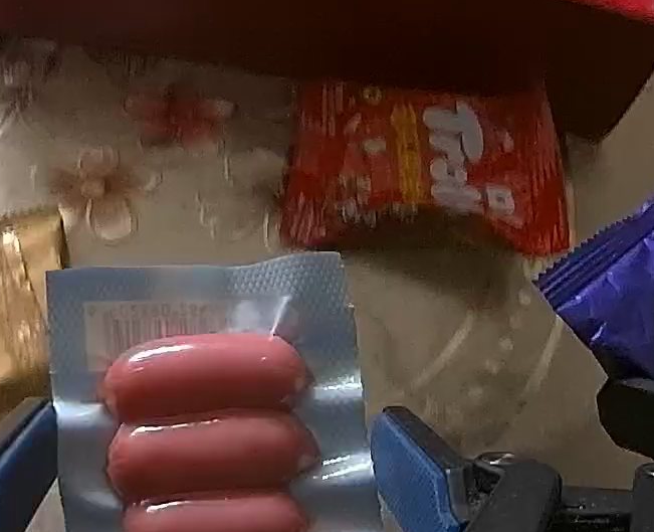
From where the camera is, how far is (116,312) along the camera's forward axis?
0.154 meters

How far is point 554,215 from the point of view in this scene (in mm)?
248

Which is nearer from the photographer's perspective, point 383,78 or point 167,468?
point 167,468

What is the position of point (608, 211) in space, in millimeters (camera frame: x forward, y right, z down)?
(287, 114, -21)

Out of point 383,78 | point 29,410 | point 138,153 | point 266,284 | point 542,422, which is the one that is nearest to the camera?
point 29,410

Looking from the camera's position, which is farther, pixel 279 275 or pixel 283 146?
pixel 283 146

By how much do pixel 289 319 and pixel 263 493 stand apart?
39mm

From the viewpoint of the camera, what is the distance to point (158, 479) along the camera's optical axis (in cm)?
13.8

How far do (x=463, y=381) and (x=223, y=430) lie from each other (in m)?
0.114

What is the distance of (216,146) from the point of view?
0.266 meters

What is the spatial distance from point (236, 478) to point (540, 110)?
19.1cm

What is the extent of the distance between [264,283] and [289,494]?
4.6cm

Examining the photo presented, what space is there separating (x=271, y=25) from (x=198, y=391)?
0.166 metres

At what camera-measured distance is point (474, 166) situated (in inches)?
10.48

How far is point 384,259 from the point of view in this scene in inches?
10.03

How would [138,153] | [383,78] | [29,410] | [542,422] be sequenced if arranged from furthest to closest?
[383,78], [138,153], [542,422], [29,410]

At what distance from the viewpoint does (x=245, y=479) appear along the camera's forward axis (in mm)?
141

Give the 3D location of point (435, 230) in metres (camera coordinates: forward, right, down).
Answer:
(0.251, 0.037, -0.012)

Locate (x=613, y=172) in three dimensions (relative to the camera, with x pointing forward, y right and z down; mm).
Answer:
(298, 122, -38)

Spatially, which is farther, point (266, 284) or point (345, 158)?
point (345, 158)

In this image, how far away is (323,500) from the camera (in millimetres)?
146

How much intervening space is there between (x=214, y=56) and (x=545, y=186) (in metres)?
0.135

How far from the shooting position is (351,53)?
27.5 cm
